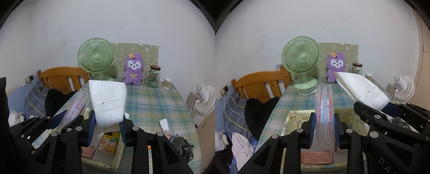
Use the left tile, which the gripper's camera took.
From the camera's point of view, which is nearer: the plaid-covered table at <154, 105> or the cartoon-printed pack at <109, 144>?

The cartoon-printed pack

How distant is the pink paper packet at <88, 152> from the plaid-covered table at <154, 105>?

36 cm

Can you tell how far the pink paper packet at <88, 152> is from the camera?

20 cm

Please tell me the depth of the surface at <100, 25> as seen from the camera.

48 cm

